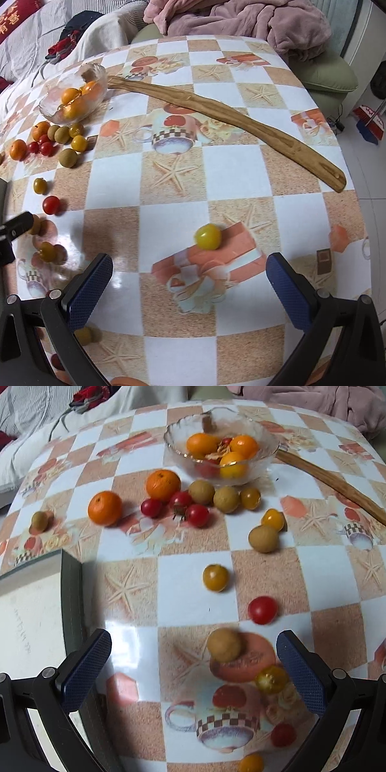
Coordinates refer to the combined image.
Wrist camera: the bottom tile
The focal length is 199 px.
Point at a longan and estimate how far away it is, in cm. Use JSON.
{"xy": [224, 645], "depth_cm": 13.1}
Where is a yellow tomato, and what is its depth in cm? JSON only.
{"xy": [272, 679], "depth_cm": 11.9}
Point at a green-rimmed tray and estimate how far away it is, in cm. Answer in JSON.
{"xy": [72, 592], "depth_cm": 15.8}
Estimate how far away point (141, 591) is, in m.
0.170
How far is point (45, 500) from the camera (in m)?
0.234
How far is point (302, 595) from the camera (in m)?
0.157
